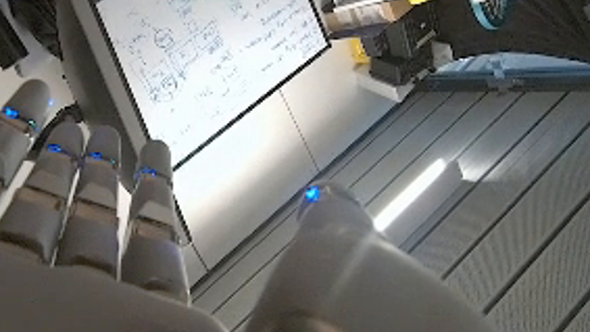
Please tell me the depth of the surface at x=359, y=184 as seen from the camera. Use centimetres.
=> ~276.8 cm
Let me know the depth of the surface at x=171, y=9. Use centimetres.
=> ~205.3 cm
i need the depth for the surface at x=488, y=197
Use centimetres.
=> ~230.0 cm
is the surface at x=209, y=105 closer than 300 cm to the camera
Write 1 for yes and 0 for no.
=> 1
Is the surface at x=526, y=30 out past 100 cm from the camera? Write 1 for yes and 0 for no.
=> 1
